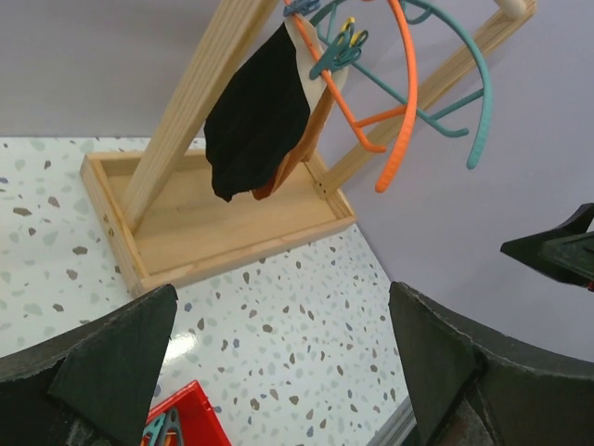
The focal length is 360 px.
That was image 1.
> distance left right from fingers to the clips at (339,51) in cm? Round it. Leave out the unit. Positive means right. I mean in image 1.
5
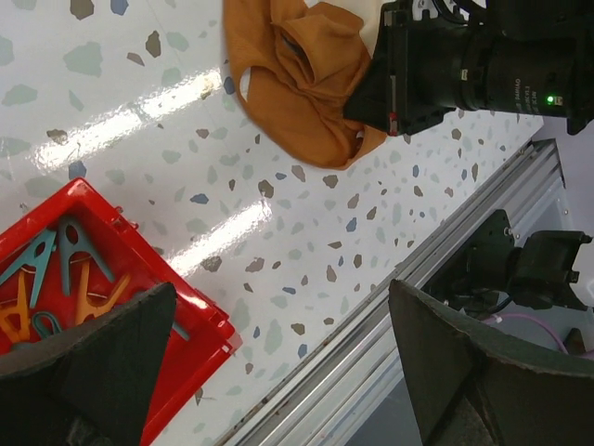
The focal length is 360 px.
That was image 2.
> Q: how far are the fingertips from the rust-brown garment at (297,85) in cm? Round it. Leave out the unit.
25
